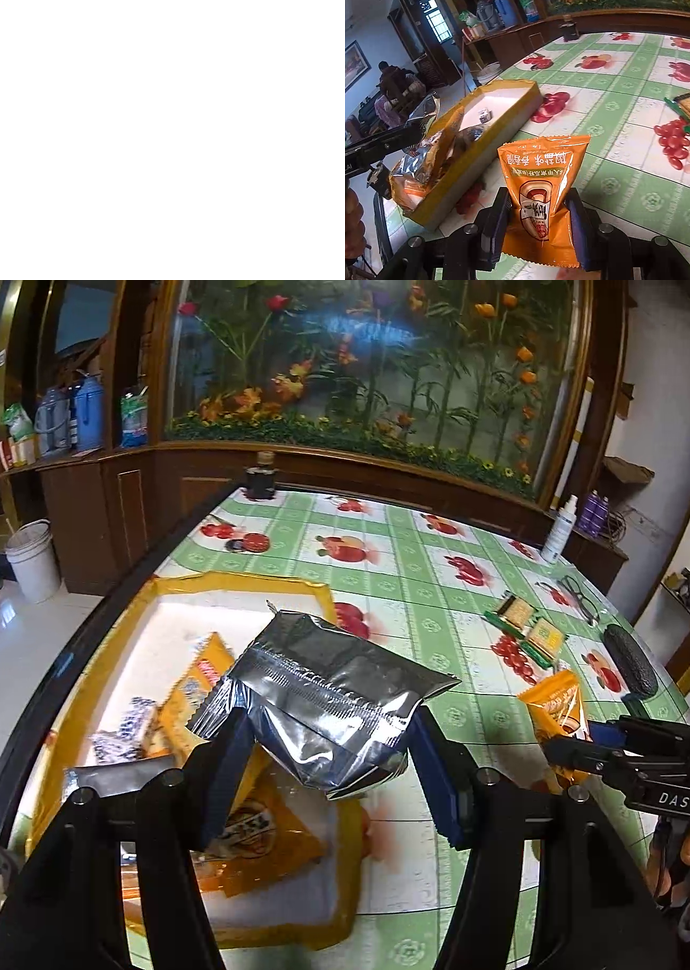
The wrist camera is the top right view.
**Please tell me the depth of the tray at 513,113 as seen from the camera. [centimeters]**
The camera is 29 centimeters from the tray at 513,113.

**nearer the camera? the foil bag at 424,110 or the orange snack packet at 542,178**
The orange snack packet.

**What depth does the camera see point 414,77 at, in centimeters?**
Estimated at 302 centimeters.

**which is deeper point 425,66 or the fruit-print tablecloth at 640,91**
Farther: point 425,66

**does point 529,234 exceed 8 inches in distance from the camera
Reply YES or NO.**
NO.

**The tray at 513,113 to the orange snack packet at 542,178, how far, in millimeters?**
Around 190 millimeters.

